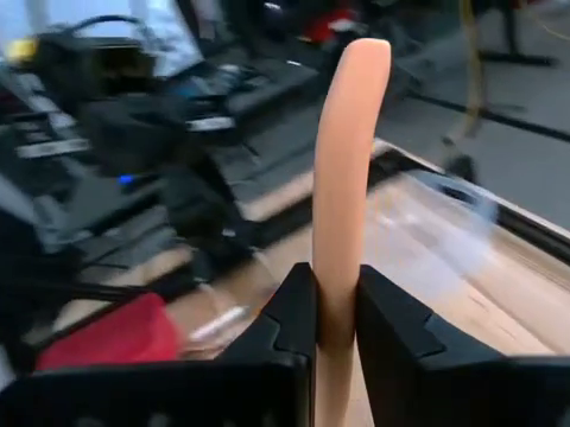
Compute the norm of the vector from pixel (530, 161) to the orange-handled fork @ (337, 178). In m, please. Answer: about 2.236 metres
Depth reading at the orange-handled fork @ (337, 178) in m? Answer: about 0.085 metres
Estimate depth: pixel (30, 217). In m, please. Answer: about 2.916 metres
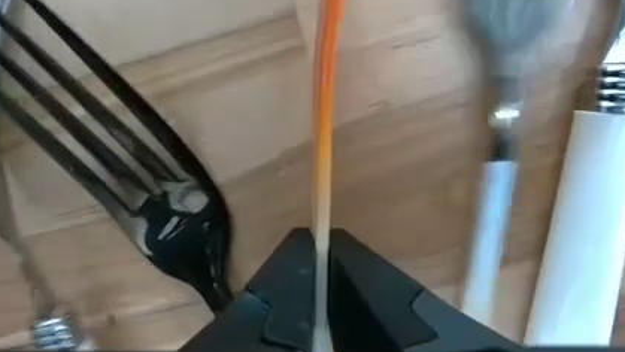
Compute the norm of the vector from pixel (231, 2) to the orange-handled utensil @ (328, 73). In m, please. Answer: about 0.025 metres
Depth reading at pixel (231, 2) in m? Answer: about 0.097 metres
Estimate depth: pixel (26, 249). In m, please. Answer: about 0.111 metres
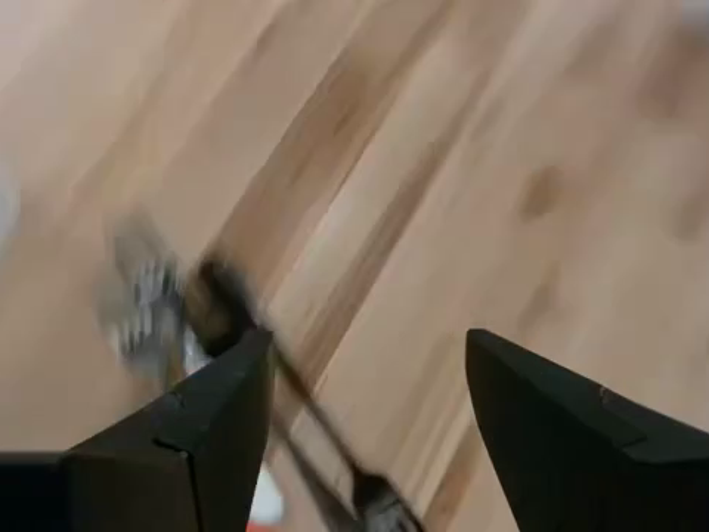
Compute the norm of the vector from pixel (473, 470) to the dark fork @ (384, 504). In m, please. Answer: about 0.055 metres
Depth reading at the dark fork @ (384, 504) in m? Answer: about 0.258 metres
Estimate depth: pixel (619, 195). In m, please. Answer: about 0.329 metres
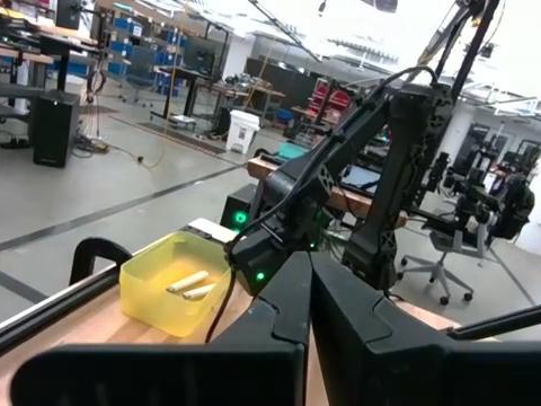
Compute the norm of the vector from pixel (202, 279) to pixel (389, 41). In m, please. Answer: about 5.064 metres
Depth reading at pixel (59, 125) in m? Answer: about 3.182 metres
Estimate depth: pixel (70, 98). In m, please. Answer: about 3.299 metres
